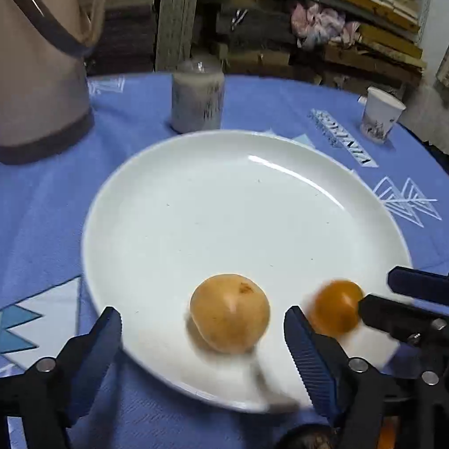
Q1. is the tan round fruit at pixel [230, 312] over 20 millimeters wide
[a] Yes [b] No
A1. [a] Yes

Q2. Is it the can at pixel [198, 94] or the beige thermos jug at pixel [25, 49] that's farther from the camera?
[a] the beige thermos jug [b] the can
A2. [b] the can

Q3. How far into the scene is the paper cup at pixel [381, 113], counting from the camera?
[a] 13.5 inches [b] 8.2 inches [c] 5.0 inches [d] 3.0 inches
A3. [a] 13.5 inches

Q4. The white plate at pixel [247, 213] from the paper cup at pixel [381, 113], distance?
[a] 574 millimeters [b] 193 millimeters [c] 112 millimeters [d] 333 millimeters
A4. [d] 333 millimeters

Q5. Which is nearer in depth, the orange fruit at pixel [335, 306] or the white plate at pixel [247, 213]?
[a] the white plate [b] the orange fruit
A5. [b] the orange fruit

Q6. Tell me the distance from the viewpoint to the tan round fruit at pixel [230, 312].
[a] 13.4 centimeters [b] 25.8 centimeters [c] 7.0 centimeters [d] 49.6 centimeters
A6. [a] 13.4 centimeters

